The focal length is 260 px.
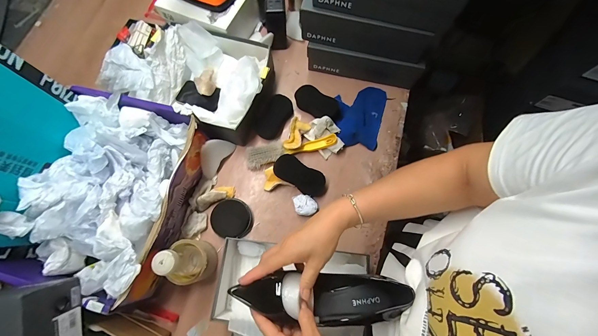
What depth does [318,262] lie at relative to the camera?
1.175 ft

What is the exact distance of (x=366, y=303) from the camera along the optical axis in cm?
37.7

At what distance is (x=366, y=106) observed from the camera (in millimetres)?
714

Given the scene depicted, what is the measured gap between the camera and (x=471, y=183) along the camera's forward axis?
344 millimetres

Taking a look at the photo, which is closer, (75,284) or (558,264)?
(558,264)

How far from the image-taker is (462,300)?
0.231 meters

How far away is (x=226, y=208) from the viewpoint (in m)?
0.615

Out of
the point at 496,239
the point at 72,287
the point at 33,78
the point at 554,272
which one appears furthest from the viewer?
the point at 33,78

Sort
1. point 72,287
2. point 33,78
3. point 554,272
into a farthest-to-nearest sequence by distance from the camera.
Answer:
point 33,78 → point 72,287 → point 554,272

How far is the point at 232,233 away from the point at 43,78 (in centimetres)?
48.5

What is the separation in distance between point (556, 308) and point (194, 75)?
76.9cm

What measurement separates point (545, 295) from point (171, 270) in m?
0.475

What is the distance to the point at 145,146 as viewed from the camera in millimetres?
591

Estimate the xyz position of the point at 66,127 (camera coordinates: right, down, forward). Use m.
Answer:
(-0.501, -0.088, 0.568)

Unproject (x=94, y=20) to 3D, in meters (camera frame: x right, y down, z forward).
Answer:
(-0.663, -0.477, 0.853)

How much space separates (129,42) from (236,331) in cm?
79.2

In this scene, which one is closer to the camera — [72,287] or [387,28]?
[72,287]

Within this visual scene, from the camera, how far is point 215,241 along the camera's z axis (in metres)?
0.619

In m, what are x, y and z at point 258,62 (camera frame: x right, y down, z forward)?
(-0.110, -0.283, 0.708)

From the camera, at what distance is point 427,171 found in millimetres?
362

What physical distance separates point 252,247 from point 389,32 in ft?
1.838

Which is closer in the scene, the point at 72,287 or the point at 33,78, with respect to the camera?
the point at 72,287

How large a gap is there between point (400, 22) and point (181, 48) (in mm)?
523
